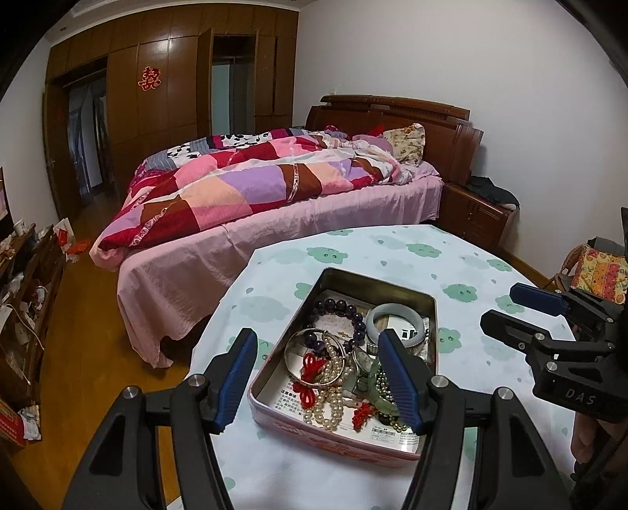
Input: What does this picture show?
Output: A bedroom with a bed under a colourful quilt, and in front of it a cloth-covered table holding a box of jewellery between black gripper fingers.
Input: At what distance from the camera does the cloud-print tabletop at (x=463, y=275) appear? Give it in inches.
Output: 14.8 inches
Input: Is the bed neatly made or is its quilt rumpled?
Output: The quilt is rumpled
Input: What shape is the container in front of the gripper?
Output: Rectangular, with rounded corners
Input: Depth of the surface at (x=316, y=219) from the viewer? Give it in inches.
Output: 37.7 inches
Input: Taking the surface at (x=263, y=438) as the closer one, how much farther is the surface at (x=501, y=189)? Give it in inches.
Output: 45.4 inches
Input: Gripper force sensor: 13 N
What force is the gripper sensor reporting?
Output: 13 N
